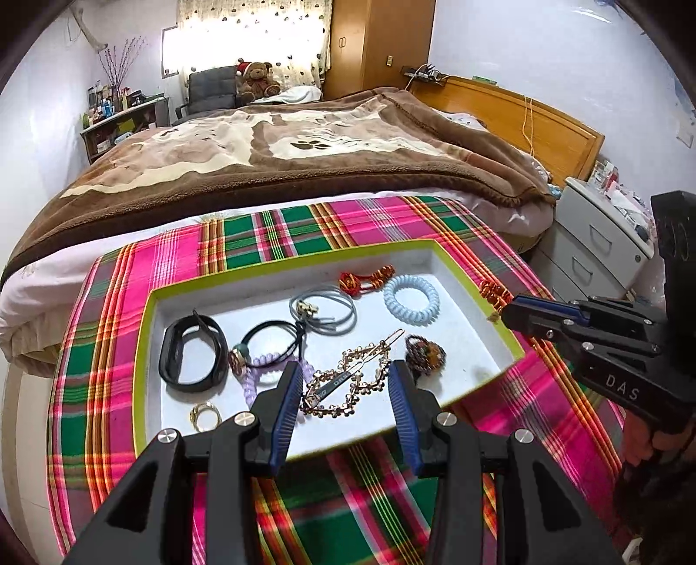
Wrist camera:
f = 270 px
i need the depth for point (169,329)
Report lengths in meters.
0.179
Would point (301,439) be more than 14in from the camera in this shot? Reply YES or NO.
NO
